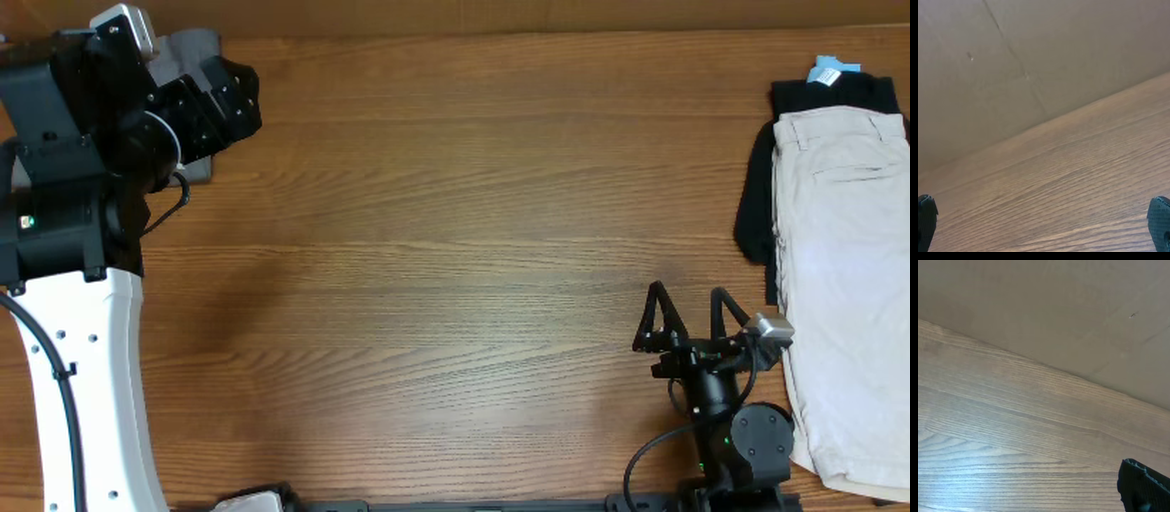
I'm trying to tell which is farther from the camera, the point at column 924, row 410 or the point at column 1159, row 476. the point at column 924, row 410
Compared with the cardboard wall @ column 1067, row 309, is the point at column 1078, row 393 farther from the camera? yes
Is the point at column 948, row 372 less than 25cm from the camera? no
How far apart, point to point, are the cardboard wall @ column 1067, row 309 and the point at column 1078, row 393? roughly 27.1cm
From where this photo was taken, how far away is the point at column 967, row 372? roughly 50.3cm
